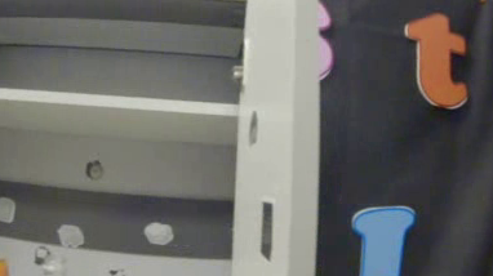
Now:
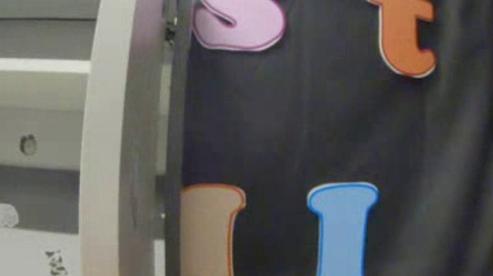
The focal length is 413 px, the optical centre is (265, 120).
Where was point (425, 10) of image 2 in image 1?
[458, 45]
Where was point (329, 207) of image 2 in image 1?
[371, 228]
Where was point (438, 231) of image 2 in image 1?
[468, 250]
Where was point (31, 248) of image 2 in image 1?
[95, 267]
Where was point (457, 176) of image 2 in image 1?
[486, 199]
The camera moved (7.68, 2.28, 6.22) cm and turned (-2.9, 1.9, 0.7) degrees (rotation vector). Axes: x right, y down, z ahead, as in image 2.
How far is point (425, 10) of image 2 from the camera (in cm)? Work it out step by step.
Same point in image 1: (458, 45)
Lens distortion: too large to triangulate
Depth: about 93.4 cm
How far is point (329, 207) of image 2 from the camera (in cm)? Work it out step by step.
Same point in image 1: (371, 228)
Lens distortion: too large to triangulate
Depth: about 82.0 cm
